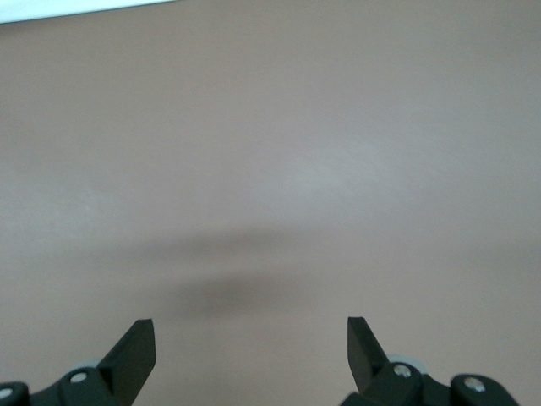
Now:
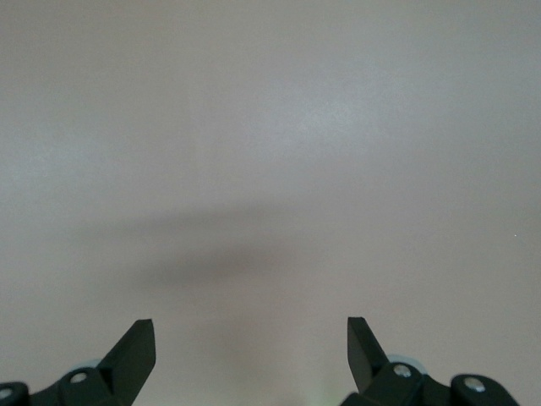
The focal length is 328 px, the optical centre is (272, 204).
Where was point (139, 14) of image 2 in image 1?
[140, 85]
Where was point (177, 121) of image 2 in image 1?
[179, 215]
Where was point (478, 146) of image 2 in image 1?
out of view
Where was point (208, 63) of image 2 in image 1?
[222, 144]
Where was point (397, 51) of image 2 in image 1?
[469, 132]
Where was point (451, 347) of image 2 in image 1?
out of view
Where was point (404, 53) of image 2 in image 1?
[478, 135]
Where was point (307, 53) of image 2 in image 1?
[349, 133]
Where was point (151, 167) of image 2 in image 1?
[142, 273]
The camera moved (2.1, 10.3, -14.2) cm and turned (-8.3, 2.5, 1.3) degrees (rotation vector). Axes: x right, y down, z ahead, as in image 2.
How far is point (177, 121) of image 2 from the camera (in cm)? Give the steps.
Same point in image 1: (179, 215)
Lens distortion: small
Corrected for the turn = (179, 215) rotated by (8.3, -2.5, -1.3) degrees = (163, 169)
Disparity in y = 169 - 121 = 48 px
Pixels from centre = 169 - 204 = -35 px
Depth = (focal length × move down - pixels from centre × move ahead) / disparity = (328 × 10.3 - (-35) × (-14.2)) / 48 = (3378.4 - 497) / 48 = 2881.4 / 48 = 60.0 cm
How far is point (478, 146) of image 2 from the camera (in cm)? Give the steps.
Same point in image 1: out of view, so can't triangulate
Estimated depth ≈ 58.4 cm
